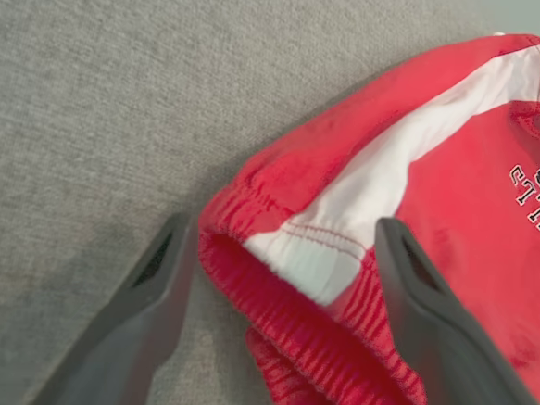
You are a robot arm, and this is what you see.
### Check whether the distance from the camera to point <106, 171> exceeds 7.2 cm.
Yes.

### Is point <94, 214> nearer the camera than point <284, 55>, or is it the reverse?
Point <94, 214>.

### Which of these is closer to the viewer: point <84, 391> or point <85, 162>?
Point <84, 391>.

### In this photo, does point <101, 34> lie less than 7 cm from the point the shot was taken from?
No.

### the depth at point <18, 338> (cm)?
9.4 cm.

